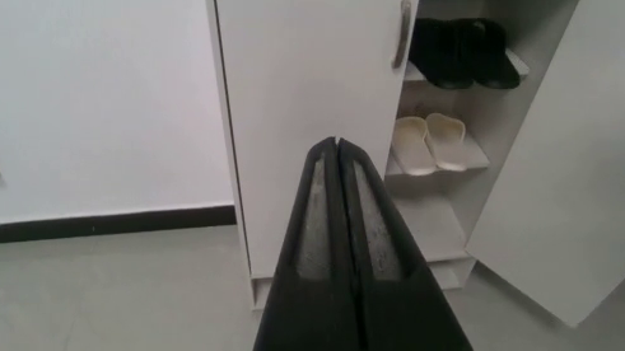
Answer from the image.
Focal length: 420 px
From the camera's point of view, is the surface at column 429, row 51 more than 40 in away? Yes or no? no
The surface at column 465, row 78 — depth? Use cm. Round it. 60 cm
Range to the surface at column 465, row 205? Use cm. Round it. 91 cm
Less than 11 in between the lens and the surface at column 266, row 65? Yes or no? no
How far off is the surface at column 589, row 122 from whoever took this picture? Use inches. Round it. 23 in
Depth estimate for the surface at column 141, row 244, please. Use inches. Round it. 40 in
